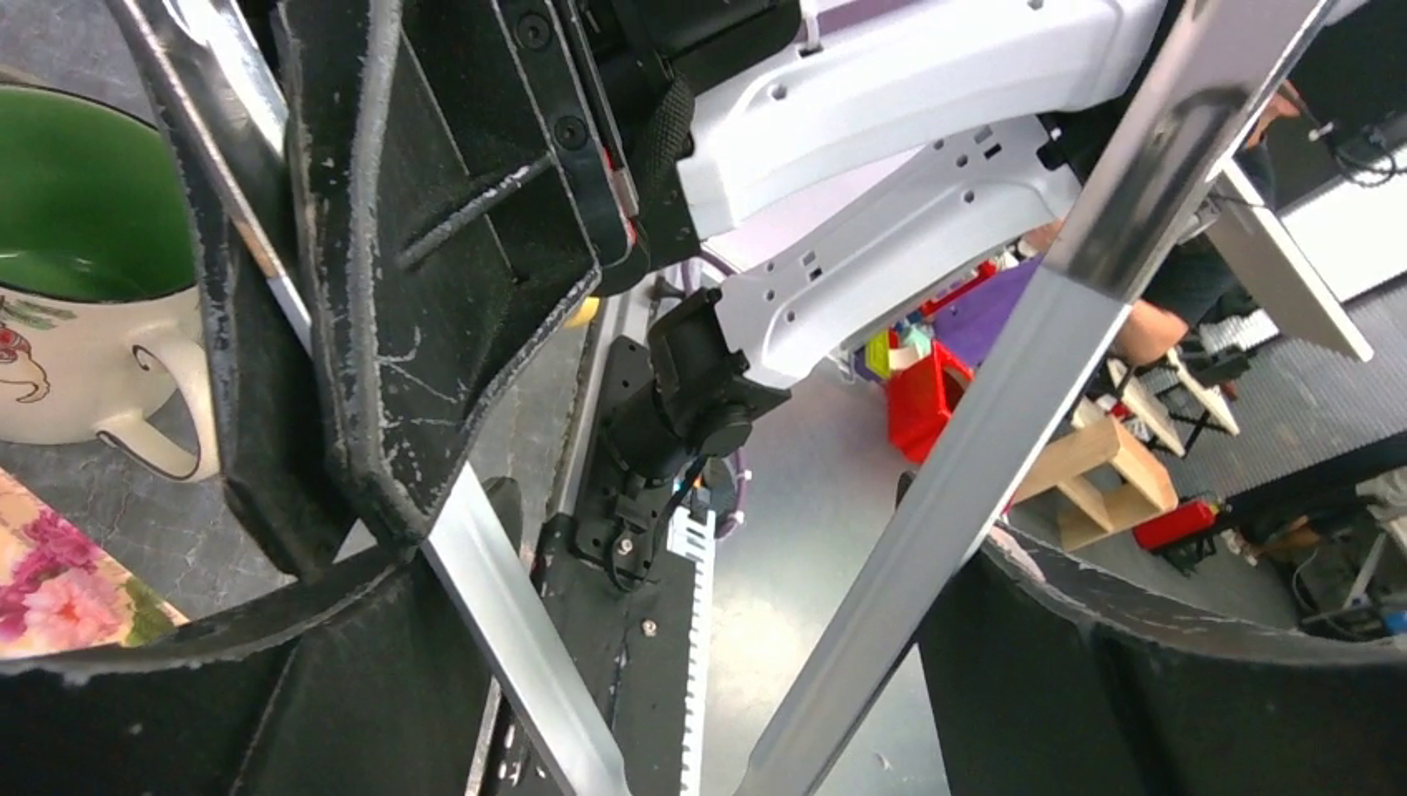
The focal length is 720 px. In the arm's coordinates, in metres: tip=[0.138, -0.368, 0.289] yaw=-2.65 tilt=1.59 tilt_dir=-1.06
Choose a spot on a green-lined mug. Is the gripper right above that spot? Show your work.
Green-lined mug: pixel (80, 327)
Where the gripper would land: (332, 771)
Offset right in the image ≈ -0.149 m
Offset up in the image ≈ 0.103 m
Image right, in the arm's axes = (cos(yaw), sin(yaw)) = (cos(-2.65), sin(-2.65)) = (-0.882, -0.472)
Image up, in the arm's axes = (-sin(yaw), cos(yaw)) = (0.472, -0.882)
Move = offset right * image right + offset up * image up = -0.149 * (-0.882, -0.472) + 0.103 * (0.472, -0.882) = (0.180, -0.021) m
Goal = tip + move = (0.138, -0.368) + (0.180, -0.021) = (0.318, -0.389) m
Distance to move = sqrt(0.180^2 + (-0.021)^2) = 0.181 m
Lined up (within 0.02 m)? 0.181 >= 0.02, so no
